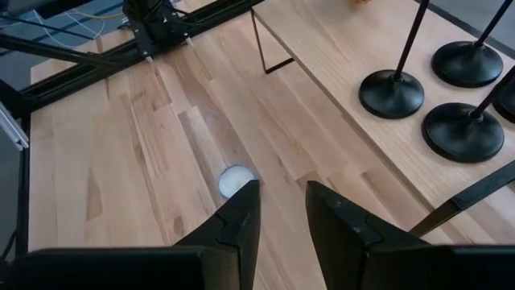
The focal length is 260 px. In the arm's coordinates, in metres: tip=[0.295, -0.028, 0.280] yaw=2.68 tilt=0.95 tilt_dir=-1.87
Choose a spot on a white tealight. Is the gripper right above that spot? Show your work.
White tealight: pixel (236, 176)
Spot straight below the gripper: (317, 275)
Offset right in the image ≈ -0.108 m
Offset up in the image ≈ 0.138 m
Image right, in the arm's axes = (cos(yaw), sin(yaw)) = (cos(2.68), sin(2.68)) = (-0.895, 0.445)
Image up, in the arm's axes = (-sin(yaw), cos(yaw)) = (-0.445, -0.895)
Move = offset right · image right + offset up · image up = -0.108 · (-0.895, 0.445) + 0.138 · (-0.445, -0.895) = (0.035, -0.172) m
Goal = tip + move = (0.295, -0.028) + (0.035, -0.172) = (0.330, -0.200) m
Length of the move = √(0.035² + (-0.172)²) = 0.176 m
Lined up (within 0.02 m)? 0.176 ≥ 0.02, so no
